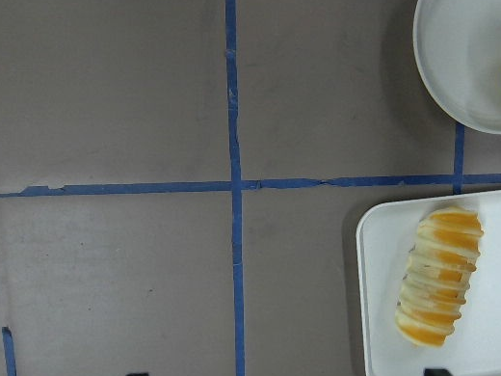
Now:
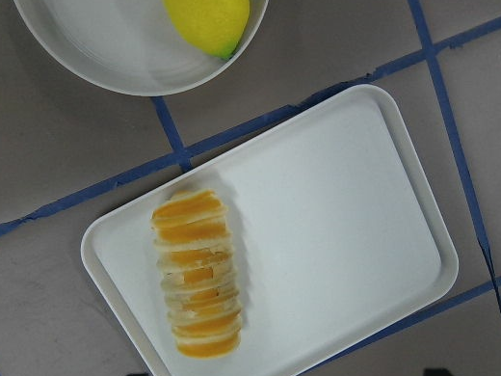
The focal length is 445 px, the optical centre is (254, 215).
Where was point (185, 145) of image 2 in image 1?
[463, 173]
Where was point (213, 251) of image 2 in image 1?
[468, 261]
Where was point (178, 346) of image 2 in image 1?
[401, 325]
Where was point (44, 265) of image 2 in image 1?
[320, 223]
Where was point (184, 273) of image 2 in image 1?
[442, 270]
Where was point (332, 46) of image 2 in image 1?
out of view
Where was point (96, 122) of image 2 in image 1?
[410, 131]
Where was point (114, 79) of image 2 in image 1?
[446, 105]
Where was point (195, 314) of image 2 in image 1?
[433, 305]
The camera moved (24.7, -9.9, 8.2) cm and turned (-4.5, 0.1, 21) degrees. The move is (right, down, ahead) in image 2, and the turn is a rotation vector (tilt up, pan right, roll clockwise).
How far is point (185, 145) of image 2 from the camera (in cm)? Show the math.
In image 1: (463, 173)
Lens distortion: small
Corrected for the turn = (463, 173) rotated by (4.5, -0.1, -21) degrees = (430, 65)
Parallax in x = 430 - 185 = 245 px
Pixels from centre = 430 - 254 = 176 px
Depth = (focal length * move right - pixels from centre * move ahead) / parallax = (445 * 24.7 - 176 * 8.2) / 245 = (10991.5 - 1443.2) / 245 = 9548.3 / 245 = 39.0 cm
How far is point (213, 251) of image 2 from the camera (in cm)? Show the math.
In image 1: (468, 261)
Lens distortion: small
Corrected for the turn = (468, 261) rotated by (4.5, -0.1, -21) degrees = (463, 147)
Parallax in x = 463 - 213 = 250 px
Pixels from centre = 463 - 254 = 209 px
Depth = (focal length * move right - pixels from centre * move ahead) / parallax = (445 * 24.7 - 209 * 8.2) / 250 = (10991.5 - 1713.8) / 250 = 9277.7 / 250 = 37.1 cm
